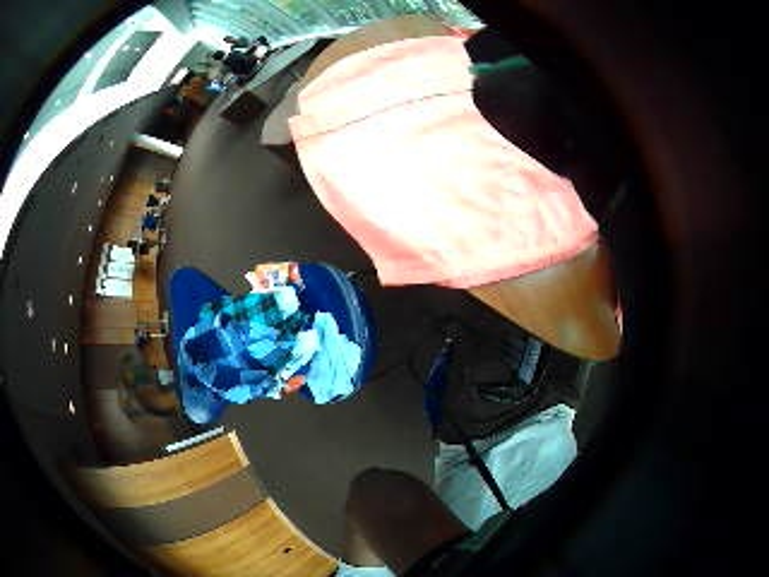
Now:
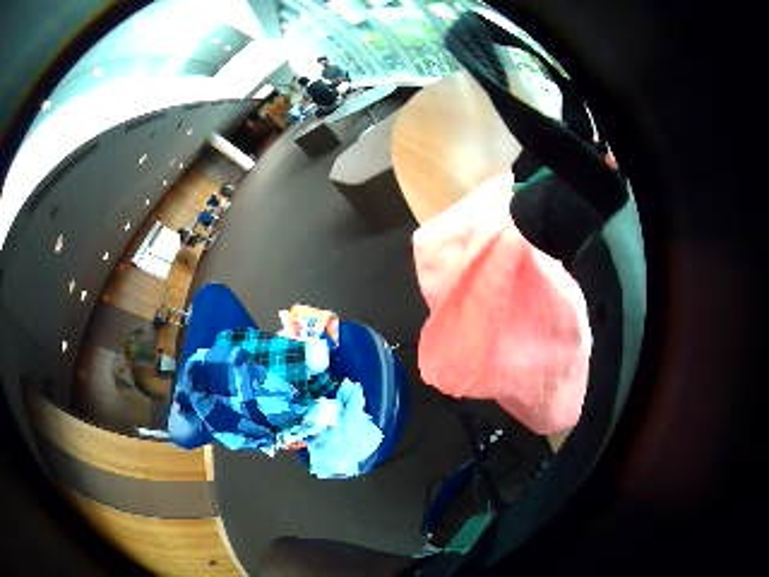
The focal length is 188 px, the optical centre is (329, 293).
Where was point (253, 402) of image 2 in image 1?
[246, 352]
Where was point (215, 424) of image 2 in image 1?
[222, 385]
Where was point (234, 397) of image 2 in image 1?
[229, 355]
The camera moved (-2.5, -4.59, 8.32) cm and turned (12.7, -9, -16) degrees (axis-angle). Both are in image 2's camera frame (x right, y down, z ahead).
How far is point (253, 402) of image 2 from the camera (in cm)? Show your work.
Match in image 1: (246, 352)
Lens distortion: too large to triangulate
Estimated depth ≈ 35.9 cm
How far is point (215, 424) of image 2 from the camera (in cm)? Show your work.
Match in image 1: (222, 385)
Lens distortion: too large to triangulate
Estimated depth ≈ 33.4 cm
